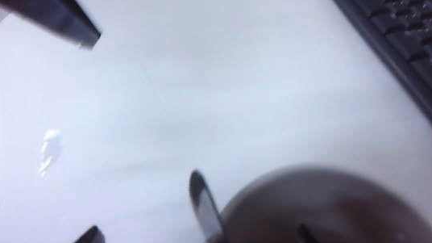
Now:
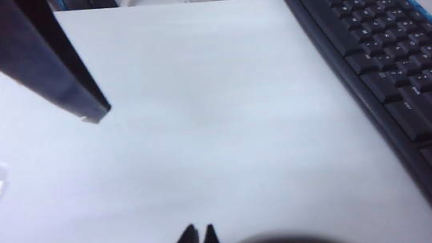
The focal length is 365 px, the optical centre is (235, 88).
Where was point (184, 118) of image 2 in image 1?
[214, 83]
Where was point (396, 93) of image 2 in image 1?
[421, 50]
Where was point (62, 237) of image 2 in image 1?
[114, 190]
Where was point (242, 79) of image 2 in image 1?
[268, 45]
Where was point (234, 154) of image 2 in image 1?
[263, 115]
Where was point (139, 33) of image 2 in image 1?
[169, 6]
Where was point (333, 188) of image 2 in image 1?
[358, 143]
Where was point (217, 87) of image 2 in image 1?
[244, 54]
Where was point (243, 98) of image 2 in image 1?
[269, 63]
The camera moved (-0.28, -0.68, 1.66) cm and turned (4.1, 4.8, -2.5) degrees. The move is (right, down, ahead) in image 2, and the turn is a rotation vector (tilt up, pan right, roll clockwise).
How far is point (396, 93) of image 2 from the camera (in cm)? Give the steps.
Match in image 1: (421, 50)
Lens distortion: small
With the camera's turn undone = (421, 50) rotated by (-4.1, -4.8, 2.5) degrees = (384, 84)
Disparity in x = 384 - 396 = -12 px
Pixels from centre = 384 - 235 = 149 px
Depth = (focal length · move right - pixels from centre · move ahead) / disparity = (365 · (-0.28) - 149 · 1.66) / (-12) = (-102.2 - 247.34) / (-12) = -349.54 / (-12) = 29.1 cm
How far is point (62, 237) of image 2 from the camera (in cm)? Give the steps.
Match in image 1: (114, 190)
Lens distortion: small
With the camera's turn undone = (114, 190) rotated by (-4.1, -4.8, 2.5) degrees = (70, 216)
Disparity in y = 216 - 237 = -21 px
Pixels from centre = 216 - 88 = 128 px
Depth = (focal length · move down - pixels from centre · move ahead) / disparity = (365 · (-0.68) - 128 · 1.66) / (-21) = (-248.2 - 212.48) / (-21) = -460.68 / (-21) = 21.9 cm
